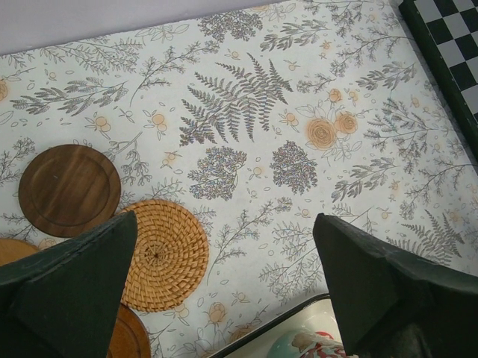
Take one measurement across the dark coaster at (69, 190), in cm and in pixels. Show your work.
Real size ≈ 9.1 cm
Edge pixels: (23, 213), (114, 165)
Size in pixels = sqrt((114 - 23)^2 + (213 - 165)^2) = 103 px
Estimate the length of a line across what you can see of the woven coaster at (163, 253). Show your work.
Real size ≈ 10.6 cm
Edge pixels: (165, 200), (165, 310)
Size in pixels = 310 - 200 = 110 px
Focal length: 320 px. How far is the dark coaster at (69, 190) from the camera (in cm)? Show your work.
Depth = focal length * real size / size in pixels = 320 * 9.1 / 103 = 28.3 cm
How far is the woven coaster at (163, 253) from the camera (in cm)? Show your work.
Depth = focal length * real size / size in pixels = 320 * 10.6 / 110 = 30.8 cm
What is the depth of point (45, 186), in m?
0.299
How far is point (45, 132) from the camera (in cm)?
31.3
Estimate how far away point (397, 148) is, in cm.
41.8
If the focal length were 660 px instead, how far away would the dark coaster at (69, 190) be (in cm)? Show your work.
Depth = focal length * real size / size in pixels = 660 * 9.1 / 103 = 58.3 cm
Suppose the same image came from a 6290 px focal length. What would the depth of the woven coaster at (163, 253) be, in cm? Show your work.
Depth = focal length * real size / size in pixels = 6290 * 10.6 / 110 = 606.1 cm
